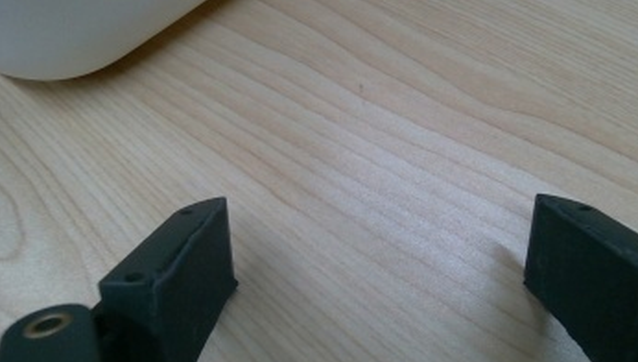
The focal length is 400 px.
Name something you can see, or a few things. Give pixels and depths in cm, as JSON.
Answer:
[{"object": "bin", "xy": [74, 15], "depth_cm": 12.0}]

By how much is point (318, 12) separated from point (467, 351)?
0.134 m

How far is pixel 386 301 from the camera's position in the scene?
0.334 ft

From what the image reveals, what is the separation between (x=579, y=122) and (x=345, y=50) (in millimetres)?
85

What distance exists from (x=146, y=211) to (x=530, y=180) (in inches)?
4.50

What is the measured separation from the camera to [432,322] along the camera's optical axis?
98 mm

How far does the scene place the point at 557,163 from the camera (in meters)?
0.120

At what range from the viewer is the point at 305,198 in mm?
119

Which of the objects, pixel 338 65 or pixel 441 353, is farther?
pixel 338 65

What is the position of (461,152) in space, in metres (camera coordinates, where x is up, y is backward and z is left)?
(0.009, -0.124, -0.045)

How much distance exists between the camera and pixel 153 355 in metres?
0.062

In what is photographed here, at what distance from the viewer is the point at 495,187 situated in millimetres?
117

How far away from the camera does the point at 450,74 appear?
0.464 ft

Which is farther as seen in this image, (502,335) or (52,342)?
(502,335)

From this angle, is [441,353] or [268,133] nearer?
[441,353]

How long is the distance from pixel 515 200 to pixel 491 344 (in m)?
0.043

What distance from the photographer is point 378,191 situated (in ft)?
0.390

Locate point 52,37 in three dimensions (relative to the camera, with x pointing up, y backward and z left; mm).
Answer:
(41, -122, 77)
